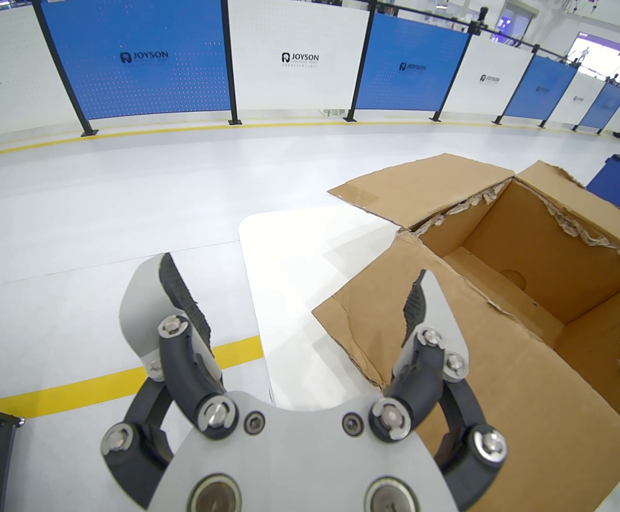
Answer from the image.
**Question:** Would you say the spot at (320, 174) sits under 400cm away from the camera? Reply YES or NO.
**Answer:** YES.

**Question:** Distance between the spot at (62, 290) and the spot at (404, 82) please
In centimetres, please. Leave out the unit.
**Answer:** 387

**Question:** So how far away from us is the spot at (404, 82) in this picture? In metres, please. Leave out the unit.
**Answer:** 2.93

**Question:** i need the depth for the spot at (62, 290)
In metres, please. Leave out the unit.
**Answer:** 0.99

